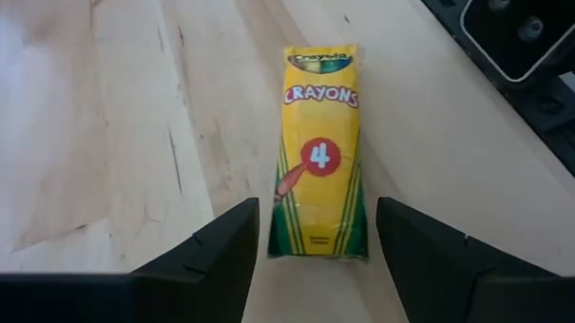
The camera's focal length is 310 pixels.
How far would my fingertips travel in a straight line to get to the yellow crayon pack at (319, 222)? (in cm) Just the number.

1.3

